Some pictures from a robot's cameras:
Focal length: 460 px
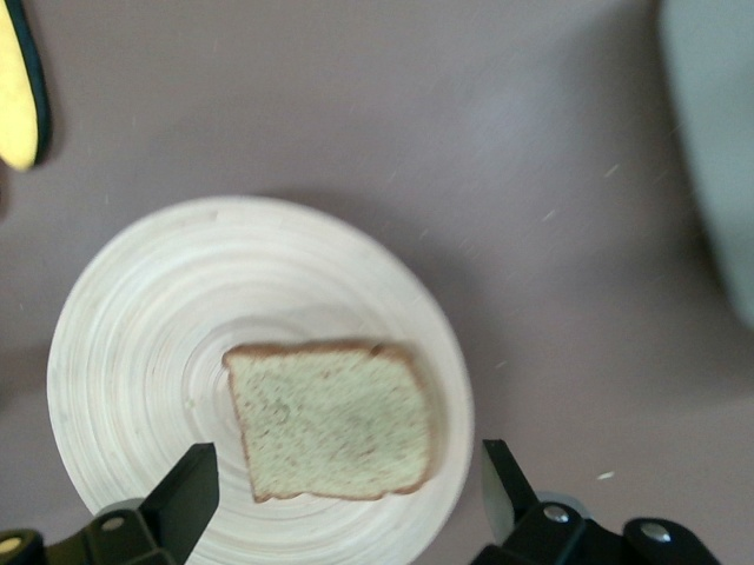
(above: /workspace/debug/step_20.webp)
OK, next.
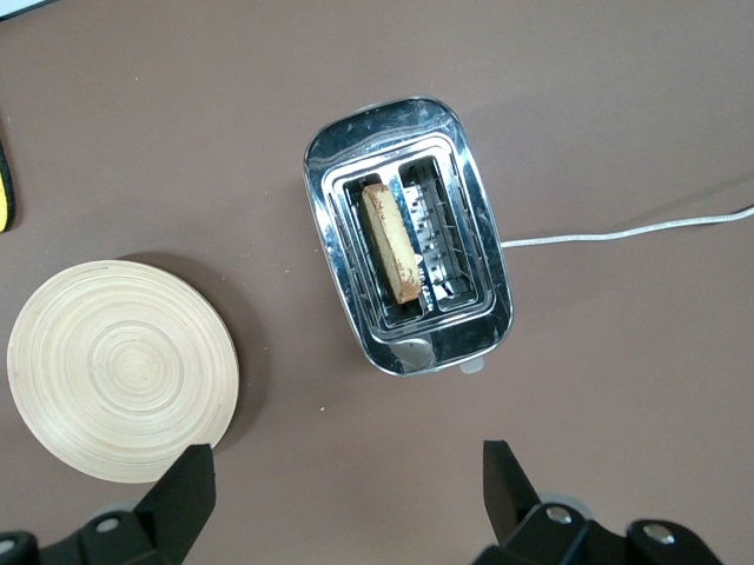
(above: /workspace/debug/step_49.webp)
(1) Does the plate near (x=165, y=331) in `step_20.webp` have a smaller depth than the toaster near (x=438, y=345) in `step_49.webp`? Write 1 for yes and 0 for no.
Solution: 1
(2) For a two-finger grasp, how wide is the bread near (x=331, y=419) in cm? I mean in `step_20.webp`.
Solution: 13.7
